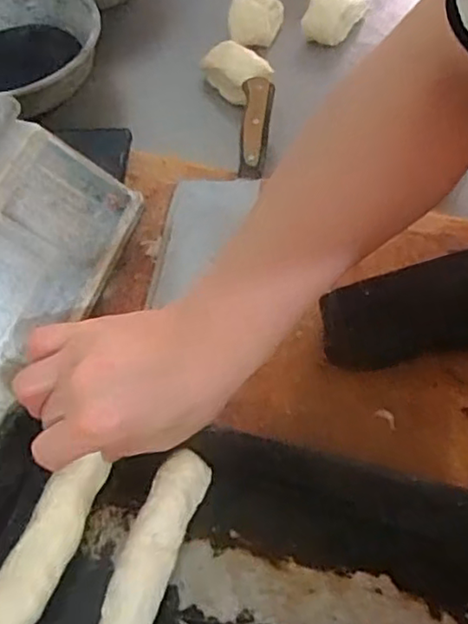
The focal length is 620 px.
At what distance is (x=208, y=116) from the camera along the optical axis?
67.2 centimetres

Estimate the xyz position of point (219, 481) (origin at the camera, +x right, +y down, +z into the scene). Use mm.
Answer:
(-8, 110, 431)

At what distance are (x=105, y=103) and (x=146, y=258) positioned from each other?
0.232 m

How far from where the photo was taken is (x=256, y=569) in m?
0.411

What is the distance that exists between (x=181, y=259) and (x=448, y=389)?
23.8cm

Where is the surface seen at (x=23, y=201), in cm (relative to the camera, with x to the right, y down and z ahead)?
(-15.3, -8.4, 46.6)

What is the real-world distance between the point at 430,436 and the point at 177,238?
0.854ft

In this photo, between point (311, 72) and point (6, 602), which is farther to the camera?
point (311, 72)

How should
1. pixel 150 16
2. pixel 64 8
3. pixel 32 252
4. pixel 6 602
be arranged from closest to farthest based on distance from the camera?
1. pixel 6 602
2. pixel 32 252
3. pixel 64 8
4. pixel 150 16

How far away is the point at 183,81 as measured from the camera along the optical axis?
2.362 ft

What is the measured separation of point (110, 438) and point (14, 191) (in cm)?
21.0

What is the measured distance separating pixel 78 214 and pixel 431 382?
299mm

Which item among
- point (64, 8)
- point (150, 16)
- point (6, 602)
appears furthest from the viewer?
point (150, 16)

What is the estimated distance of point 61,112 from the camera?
63.8cm

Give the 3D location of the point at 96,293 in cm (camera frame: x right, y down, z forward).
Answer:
(-10.5, -1.7, 49.6)

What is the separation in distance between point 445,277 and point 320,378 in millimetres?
118

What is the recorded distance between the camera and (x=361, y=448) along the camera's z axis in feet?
1.450

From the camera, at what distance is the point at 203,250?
0.528 meters

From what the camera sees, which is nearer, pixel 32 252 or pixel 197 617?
pixel 197 617

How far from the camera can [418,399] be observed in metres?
0.452

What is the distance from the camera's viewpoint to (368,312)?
0.445 meters

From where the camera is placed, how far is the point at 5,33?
27.63 inches

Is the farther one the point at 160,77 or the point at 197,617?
the point at 160,77
